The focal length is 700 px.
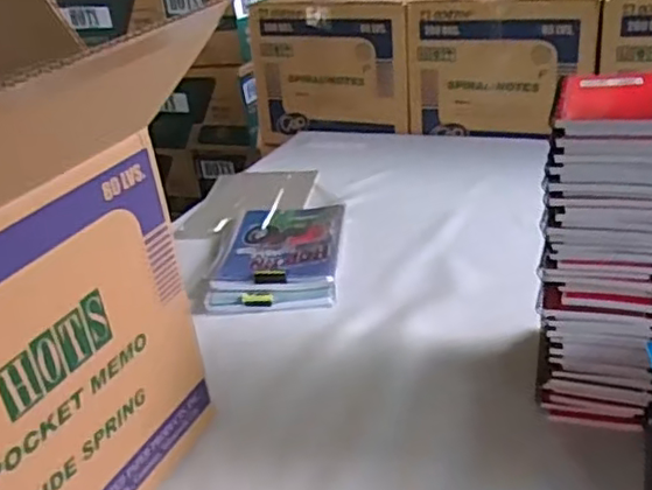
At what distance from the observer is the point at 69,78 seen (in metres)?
0.440

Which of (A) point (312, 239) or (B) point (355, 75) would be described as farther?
(B) point (355, 75)

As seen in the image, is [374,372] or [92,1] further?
[92,1]

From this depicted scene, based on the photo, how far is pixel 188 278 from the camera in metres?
0.946

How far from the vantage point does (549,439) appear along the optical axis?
0.620m

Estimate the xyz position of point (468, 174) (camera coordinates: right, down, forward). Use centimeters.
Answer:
(24.4, -12.1, 120.4)

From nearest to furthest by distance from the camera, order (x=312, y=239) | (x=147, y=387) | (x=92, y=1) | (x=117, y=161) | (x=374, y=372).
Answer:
1. (x=117, y=161)
2. (x=147, y=387)
3. (x=374, y=372)
4. (x=312, y=239)
5. (x=92, y=1)

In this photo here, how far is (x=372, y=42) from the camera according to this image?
1385 mm

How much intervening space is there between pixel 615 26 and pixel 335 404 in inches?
34.24

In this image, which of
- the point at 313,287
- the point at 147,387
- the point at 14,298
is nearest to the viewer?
the point at 14,298

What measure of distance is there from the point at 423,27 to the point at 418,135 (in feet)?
0.689

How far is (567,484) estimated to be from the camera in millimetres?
573

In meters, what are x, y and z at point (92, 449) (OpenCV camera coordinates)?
(-0.174, 0.153, 0.527)

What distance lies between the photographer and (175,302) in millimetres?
599

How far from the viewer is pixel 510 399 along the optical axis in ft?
2.214

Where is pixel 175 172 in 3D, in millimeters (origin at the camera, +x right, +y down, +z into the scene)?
(-589, -285, 2761)

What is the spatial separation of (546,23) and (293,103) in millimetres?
547

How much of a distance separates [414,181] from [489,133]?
27.3 cm

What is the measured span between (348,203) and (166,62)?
640 millimetres

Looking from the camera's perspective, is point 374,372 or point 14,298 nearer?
point 14,298

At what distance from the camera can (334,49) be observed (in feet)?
4.666

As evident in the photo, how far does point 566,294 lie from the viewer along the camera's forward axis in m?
0.611

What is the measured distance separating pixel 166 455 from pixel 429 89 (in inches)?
38.10
